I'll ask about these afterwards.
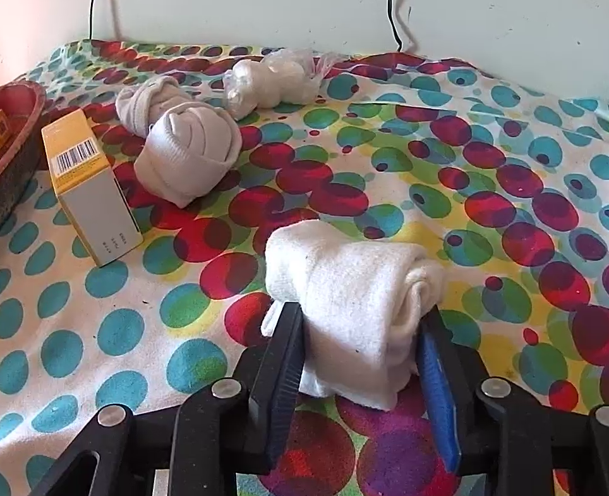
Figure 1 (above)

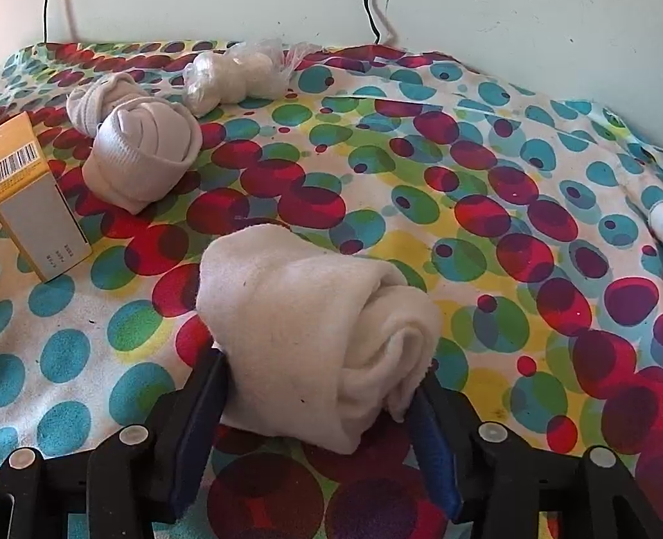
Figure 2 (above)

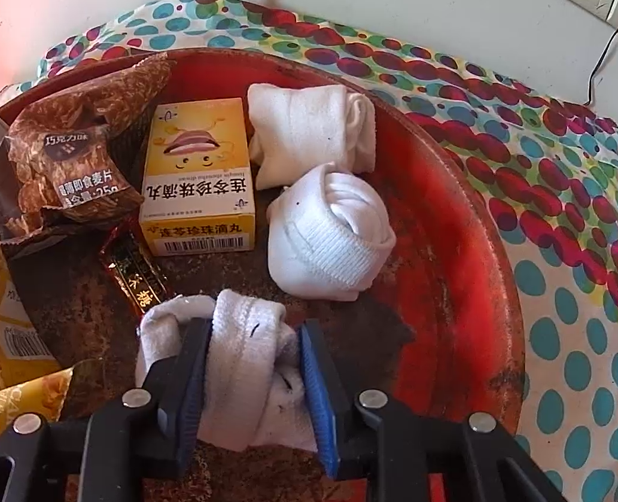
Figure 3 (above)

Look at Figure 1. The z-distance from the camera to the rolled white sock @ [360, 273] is 11.1 centimeters.
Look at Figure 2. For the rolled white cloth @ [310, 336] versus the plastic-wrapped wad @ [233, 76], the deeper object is the plastic-wrapped wad.
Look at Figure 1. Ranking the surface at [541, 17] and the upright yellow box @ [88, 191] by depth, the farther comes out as the surface at [541, 17].
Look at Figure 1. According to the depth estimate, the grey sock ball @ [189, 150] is 18.3 centimeters from the camera.
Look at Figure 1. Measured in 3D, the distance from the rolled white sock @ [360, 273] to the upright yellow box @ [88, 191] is 13.0 centimeters.
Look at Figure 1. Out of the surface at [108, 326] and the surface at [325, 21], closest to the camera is the surface at [108, 326].
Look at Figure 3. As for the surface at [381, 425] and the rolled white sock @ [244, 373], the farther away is the rolled white sock @ [244, 373].
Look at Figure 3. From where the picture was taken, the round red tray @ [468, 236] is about 16.6 centimeters away.
